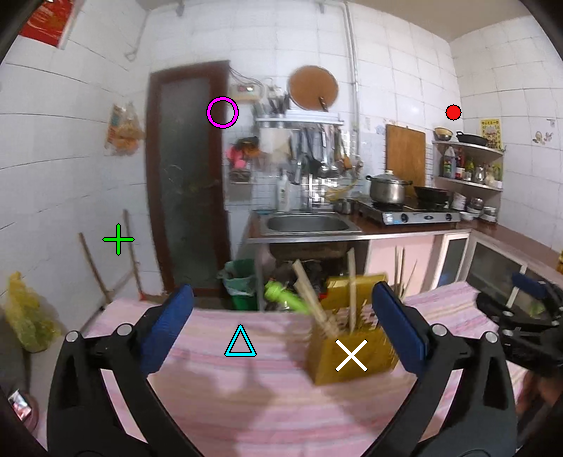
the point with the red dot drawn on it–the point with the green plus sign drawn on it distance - 321.3 cm
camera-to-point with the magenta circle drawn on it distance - 133.5 cm
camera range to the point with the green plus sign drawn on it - 132.6 cm
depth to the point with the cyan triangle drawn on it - 37.8 cm
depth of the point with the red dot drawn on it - 143.8 cm
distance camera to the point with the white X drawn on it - 25.7 cm
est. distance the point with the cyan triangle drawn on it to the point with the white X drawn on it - 22.1 cm
